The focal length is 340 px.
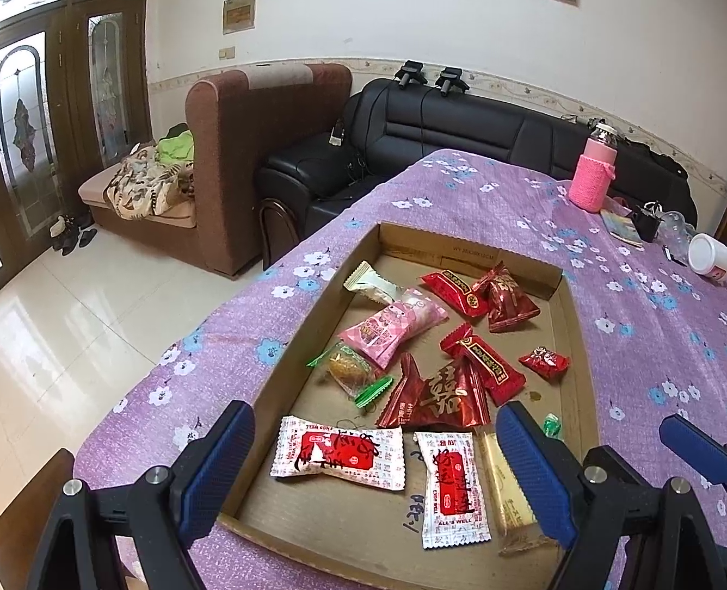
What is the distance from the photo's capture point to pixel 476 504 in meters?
0.16

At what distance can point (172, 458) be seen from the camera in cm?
16.6

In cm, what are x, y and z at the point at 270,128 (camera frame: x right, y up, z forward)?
(-40.1, 71.6, 127.2)

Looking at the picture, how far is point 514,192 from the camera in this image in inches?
22.19

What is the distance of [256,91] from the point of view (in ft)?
3.58

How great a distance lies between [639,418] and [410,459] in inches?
8.52

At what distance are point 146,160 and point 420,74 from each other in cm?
177.4

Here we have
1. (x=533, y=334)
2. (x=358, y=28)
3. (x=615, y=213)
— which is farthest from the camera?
(x=358, y=28)

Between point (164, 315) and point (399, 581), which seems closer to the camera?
point (399, 581)

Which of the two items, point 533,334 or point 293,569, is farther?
point 533,334

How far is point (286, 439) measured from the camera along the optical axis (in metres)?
0.18

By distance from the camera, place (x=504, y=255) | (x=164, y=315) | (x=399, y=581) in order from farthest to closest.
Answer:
(x=164, y=315) > (x=504, y=255) > (x=399, y=581)

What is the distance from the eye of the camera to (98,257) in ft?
5.56

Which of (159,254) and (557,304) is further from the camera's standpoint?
(159,254)

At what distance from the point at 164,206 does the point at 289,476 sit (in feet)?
5.16

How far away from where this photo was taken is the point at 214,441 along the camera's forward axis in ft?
0.27

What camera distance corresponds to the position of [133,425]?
7.03 inches

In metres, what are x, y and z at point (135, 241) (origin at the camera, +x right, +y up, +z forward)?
(-1.488, 0.367, 1.795)

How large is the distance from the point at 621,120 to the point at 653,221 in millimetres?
1259

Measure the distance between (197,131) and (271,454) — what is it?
1.29 meters

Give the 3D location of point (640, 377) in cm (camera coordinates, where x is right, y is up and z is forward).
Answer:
(27.9, -8.0, 24.4)

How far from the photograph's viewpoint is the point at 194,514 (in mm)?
60

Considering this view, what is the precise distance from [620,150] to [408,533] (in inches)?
68.73
